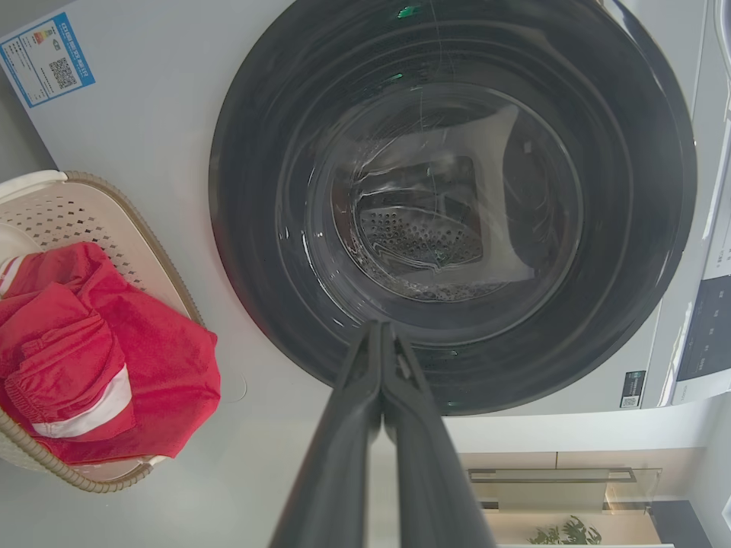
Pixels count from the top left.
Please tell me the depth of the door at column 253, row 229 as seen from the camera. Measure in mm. roughly 358 millimeters
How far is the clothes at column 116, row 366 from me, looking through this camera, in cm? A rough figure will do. roughly 38 centimeters
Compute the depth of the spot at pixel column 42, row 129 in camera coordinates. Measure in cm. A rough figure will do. roughly 36 centimeters
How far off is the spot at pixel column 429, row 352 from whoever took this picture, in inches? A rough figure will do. roughly 17 inches
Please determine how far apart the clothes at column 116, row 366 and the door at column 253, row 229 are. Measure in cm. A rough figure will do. roughly 20 centimeters
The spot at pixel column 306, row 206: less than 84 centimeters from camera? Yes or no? yes
